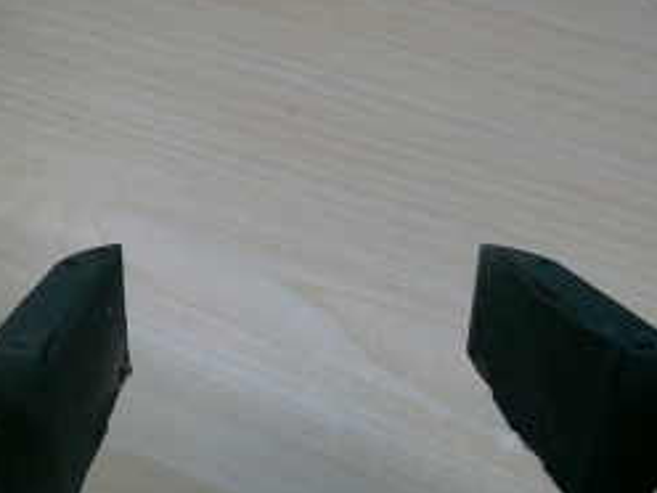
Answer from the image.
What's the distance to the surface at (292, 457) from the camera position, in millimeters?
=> 160 millimeters.
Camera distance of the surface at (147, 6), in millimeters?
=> 277 millimeters.
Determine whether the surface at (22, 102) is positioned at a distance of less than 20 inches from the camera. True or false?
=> True.
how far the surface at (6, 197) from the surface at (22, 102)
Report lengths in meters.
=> 0.053 meters.
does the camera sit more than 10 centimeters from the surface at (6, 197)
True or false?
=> True.
